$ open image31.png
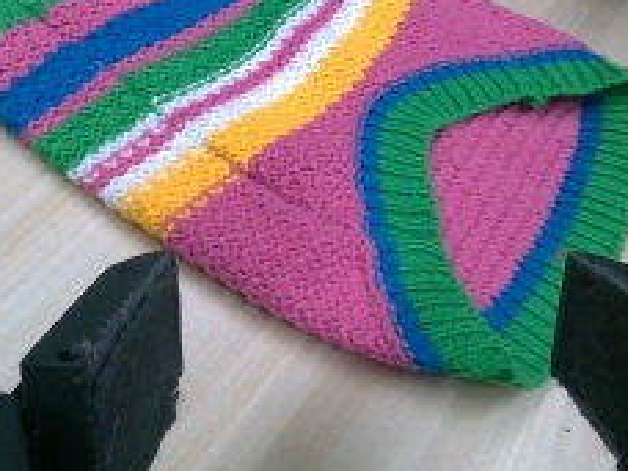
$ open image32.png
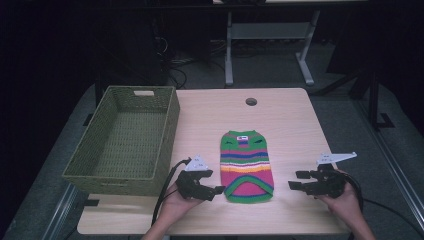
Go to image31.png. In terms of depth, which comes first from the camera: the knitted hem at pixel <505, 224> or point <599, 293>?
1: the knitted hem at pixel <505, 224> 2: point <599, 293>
2: point <599, 293>
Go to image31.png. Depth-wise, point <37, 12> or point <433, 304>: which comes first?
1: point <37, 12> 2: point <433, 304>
2: point <433, 304>
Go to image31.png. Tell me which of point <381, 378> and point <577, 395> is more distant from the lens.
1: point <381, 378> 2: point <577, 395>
1: point <381, 378>
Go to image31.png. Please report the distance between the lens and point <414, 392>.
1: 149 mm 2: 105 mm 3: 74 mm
1: 149 mm
